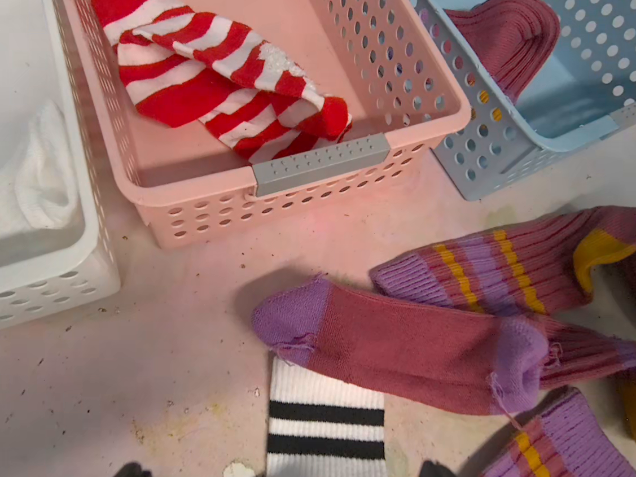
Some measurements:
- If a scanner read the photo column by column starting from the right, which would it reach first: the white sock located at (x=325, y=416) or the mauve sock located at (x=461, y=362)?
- The mauve sock.
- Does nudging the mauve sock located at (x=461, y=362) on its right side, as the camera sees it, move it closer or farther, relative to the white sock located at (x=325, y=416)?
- Closer.
